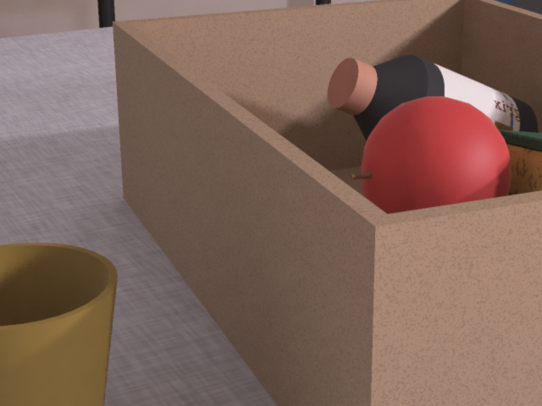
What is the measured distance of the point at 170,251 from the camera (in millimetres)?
630

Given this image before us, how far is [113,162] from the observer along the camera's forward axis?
806 millimetres

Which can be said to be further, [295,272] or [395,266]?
[295,272]

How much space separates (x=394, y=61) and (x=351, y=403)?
0.275 m

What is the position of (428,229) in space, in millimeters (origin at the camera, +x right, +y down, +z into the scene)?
(53, 9, 368)

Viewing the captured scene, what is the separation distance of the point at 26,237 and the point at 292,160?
29.5cm

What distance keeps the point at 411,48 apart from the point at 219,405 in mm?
366

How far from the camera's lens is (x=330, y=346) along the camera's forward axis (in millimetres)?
412

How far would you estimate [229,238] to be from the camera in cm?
51.8

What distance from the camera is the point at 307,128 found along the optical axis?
0.758 m

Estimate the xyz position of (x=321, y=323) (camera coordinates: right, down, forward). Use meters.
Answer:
(0.019, 0.046, 0.418)

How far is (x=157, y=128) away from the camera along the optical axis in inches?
24.37

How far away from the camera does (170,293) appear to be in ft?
1.945

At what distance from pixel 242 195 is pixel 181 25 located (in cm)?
24.3

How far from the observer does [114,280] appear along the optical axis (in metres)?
0.422

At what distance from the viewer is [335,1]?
3143mm

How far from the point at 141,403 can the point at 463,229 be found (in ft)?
0.611

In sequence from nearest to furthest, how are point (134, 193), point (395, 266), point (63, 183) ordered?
point (395, 266) < point (134, 193) < point (63, 183)

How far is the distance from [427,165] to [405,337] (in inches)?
4.73

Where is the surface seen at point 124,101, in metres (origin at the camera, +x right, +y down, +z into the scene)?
(-0.093, -0.064, 0.690)

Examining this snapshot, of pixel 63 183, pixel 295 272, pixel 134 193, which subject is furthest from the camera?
pixel 63 183

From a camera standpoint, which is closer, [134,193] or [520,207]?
[520,207]
